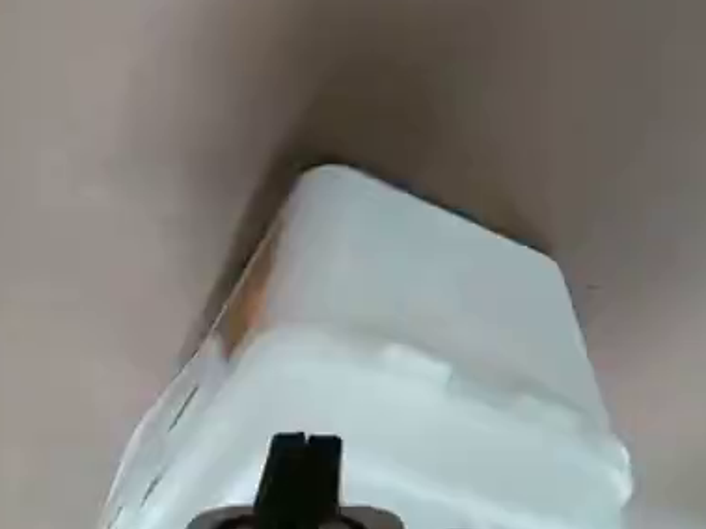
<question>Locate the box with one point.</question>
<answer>(403, 338)</answer>
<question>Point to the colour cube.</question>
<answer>not found</answer>
